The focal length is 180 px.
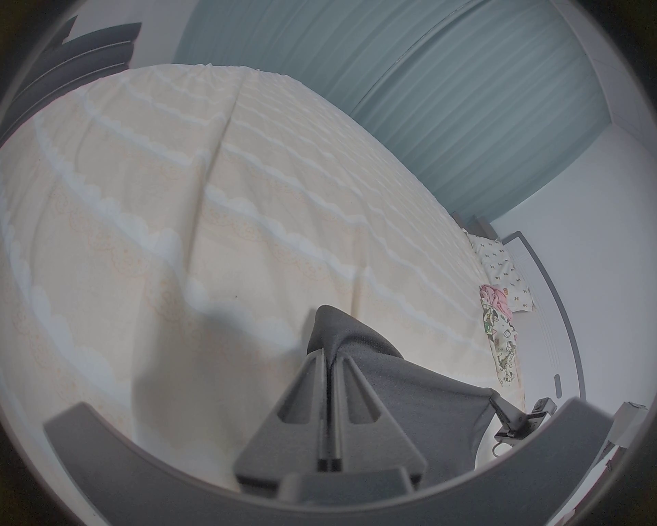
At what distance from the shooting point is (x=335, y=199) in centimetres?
22.0

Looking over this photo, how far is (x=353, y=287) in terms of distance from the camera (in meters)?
0.16

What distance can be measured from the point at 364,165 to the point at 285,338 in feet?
1.41

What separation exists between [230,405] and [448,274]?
47.5 cm

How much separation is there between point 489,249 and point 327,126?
57.00 inches

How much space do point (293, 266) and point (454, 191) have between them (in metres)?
1.76

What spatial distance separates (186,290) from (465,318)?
0.47m

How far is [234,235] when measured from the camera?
11.5 centimetres

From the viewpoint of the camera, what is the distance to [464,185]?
4.019 ft

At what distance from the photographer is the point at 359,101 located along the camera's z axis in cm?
94.2

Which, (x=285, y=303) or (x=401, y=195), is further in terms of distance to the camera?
(x=401, y=195)

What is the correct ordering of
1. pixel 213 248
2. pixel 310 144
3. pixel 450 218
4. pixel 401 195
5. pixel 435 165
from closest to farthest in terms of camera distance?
pixel 213 248 < pixel 310 144 < pixel 401 195 < pixel 450 218 < pixel 435 165

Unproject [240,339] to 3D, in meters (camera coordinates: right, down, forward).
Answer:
(-0.048, 0.042, 0.088)

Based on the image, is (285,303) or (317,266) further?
(317,266)

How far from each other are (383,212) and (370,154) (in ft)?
1.10

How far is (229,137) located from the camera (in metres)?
0.16

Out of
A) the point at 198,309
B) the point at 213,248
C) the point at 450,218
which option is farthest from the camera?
the point at 450,218

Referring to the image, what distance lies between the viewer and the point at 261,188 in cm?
15.4

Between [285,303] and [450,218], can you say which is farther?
[450,218]

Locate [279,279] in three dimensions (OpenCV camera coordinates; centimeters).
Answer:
(-3.3, 1.1, 12.1)

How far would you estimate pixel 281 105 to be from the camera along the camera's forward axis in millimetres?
319

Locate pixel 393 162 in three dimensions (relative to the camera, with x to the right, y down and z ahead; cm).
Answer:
(30.1, -45.8, 71.4)

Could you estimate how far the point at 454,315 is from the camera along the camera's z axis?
29.3 centimetres
